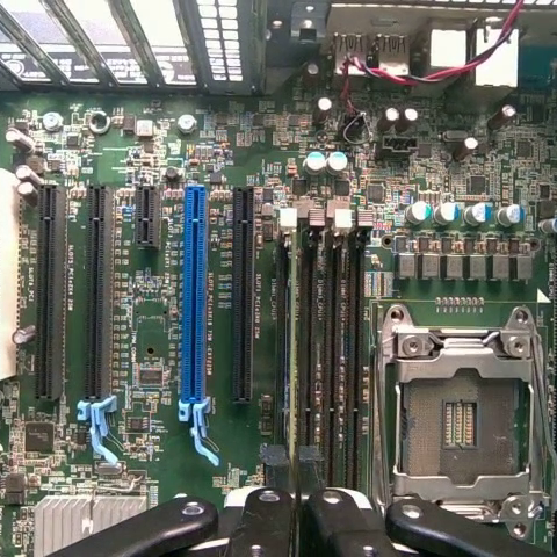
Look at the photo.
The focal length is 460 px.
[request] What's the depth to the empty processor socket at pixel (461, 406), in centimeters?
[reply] Roughly 19.9 centimeters.
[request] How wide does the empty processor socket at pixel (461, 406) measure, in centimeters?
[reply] Roughly 4.7 centimeters.
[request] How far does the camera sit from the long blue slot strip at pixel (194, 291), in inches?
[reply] Roughly 7.6 inches.
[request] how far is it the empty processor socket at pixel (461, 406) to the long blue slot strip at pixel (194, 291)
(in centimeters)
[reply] Roughly 12.6 centimeters.
